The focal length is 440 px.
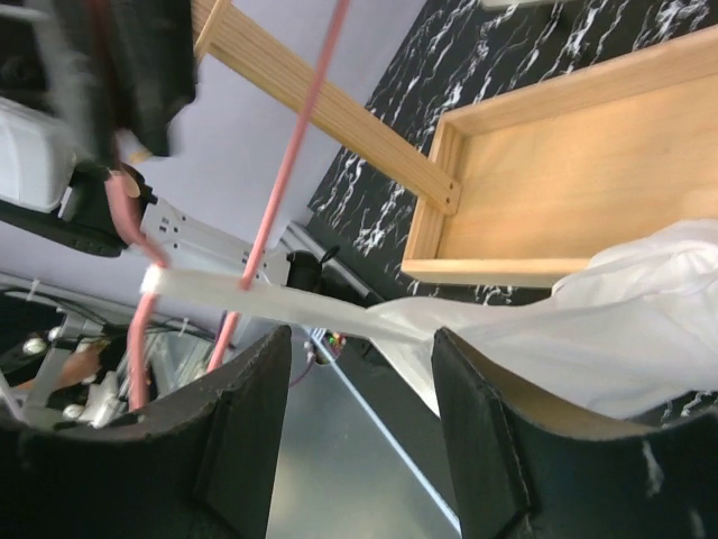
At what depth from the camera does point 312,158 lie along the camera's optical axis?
906 millimetres

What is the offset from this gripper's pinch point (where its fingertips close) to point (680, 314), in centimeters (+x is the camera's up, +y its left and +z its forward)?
(-1.1, -23.9, 17.6)

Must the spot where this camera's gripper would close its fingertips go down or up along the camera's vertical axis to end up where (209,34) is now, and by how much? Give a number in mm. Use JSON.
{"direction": "up", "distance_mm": 223}

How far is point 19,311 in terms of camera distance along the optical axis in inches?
29.38

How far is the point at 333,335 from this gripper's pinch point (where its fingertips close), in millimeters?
573

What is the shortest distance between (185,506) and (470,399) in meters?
0.06

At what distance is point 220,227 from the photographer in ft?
2.89

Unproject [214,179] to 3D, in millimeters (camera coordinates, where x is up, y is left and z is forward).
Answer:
(181, 283, 834)

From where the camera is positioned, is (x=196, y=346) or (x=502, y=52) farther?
(x=196, y=346)

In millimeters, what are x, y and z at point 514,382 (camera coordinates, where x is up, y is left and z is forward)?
(-23, -32, 92)

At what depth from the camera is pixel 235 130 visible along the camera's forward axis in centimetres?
81.3

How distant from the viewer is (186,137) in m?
0.78

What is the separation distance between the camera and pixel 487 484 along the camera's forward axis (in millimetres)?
84

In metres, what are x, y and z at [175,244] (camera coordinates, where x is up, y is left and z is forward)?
(0.033, 0.206, 0.481)

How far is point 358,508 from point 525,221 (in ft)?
1.36

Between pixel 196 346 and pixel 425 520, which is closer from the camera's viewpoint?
pixel 425 520

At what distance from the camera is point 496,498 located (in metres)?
0.08

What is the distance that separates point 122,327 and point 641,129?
0.88 m

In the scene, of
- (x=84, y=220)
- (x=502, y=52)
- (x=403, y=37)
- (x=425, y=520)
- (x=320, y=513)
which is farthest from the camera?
(x=403, y=37)

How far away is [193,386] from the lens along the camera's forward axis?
91 mm

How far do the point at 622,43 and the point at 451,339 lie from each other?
1.835 feet

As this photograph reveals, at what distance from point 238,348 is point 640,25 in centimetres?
84.9

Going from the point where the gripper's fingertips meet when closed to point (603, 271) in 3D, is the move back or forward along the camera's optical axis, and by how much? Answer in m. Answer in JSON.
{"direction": "forward", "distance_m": 0.227}

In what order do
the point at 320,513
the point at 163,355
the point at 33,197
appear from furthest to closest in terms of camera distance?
the point at 163,355 → the point at 320,513 → the point at 33,197

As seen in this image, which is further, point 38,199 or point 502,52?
point 502,52

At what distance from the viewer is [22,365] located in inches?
31.06

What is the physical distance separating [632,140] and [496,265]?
0.629 ft
